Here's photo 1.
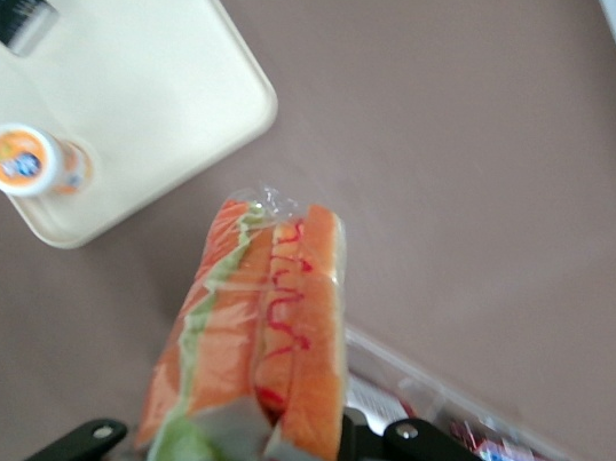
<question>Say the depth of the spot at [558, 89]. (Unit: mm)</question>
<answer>approximately 472 millimeters</answer>
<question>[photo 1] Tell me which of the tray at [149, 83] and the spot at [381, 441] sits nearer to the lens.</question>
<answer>the spot at [381, 441]</answer>
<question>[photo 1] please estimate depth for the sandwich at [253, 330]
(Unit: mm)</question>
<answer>approximately 103 millimeters</answer>
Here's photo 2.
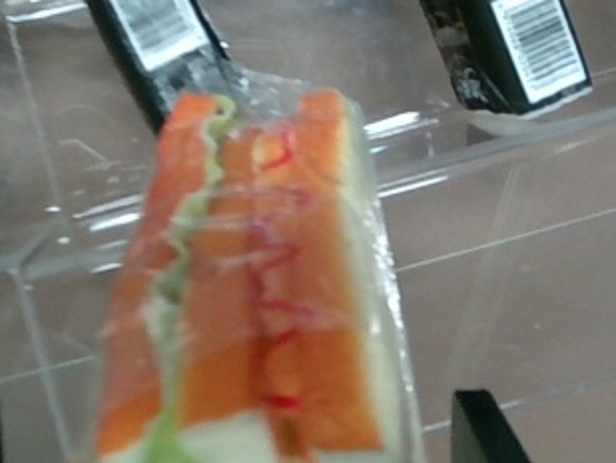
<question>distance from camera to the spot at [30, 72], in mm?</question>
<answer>approximately 335 millimeters</answer>
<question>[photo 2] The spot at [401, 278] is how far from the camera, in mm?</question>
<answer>approximately 361 millimeters</answer>
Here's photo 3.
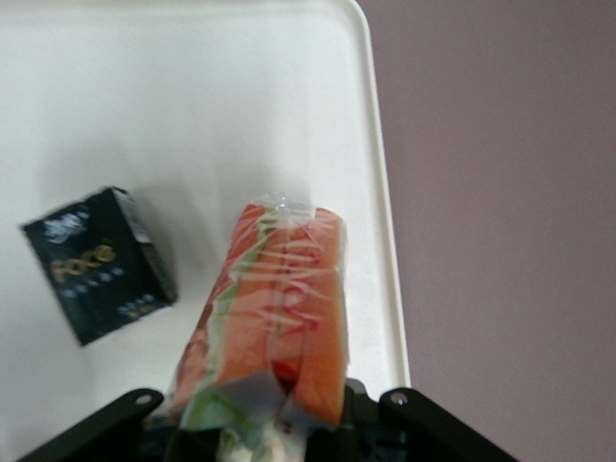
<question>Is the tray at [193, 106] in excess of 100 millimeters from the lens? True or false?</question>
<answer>true</answer>
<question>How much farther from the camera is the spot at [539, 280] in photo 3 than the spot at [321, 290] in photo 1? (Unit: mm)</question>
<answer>145 millimeters</answer>
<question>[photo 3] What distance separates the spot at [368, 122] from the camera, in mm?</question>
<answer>approximately 246 millimeters</answer>
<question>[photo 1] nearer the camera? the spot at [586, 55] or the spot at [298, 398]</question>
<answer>the spot at [298, 398]</answer>
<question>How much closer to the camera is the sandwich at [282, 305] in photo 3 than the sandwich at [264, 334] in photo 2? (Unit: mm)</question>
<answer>20 millimeters</answer>
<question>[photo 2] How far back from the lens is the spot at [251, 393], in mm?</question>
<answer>approximately 114 millimeters</answer>
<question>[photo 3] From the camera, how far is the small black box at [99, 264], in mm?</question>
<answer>approximately 197 millimeters</answer>
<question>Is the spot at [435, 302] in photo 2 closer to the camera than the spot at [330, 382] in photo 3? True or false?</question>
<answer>false</answer>
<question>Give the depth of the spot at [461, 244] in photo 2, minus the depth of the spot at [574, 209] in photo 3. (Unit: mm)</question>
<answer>91 millimeters</answer>
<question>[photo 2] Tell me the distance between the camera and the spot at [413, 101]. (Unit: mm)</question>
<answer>approximately 358 millimeters</answer>
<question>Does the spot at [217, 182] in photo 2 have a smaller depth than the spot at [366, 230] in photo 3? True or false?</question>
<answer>true</answer>
